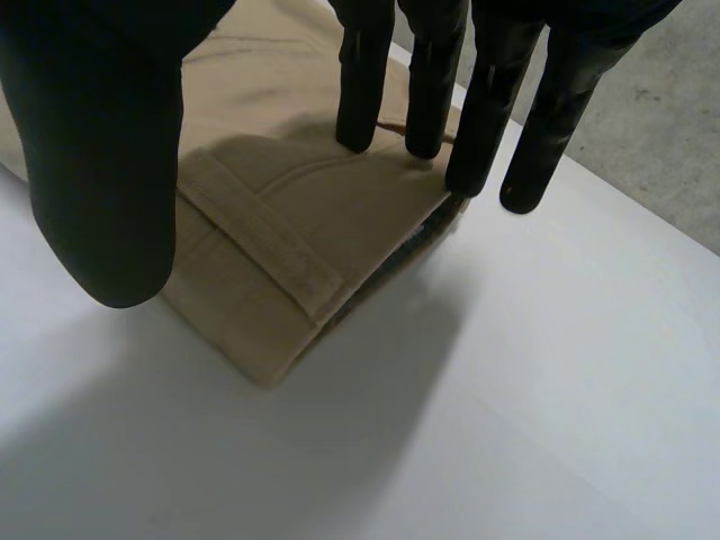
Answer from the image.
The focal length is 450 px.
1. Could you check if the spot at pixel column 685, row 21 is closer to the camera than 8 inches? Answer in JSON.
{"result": false}
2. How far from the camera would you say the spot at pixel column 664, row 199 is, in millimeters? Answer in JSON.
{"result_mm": 574}
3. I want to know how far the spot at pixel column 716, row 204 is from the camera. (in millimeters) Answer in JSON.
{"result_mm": 551}
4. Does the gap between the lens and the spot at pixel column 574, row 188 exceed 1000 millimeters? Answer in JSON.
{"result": false}
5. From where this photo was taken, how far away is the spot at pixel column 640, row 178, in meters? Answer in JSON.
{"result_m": 0.576}
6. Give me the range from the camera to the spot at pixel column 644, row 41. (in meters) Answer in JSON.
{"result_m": 0.522}
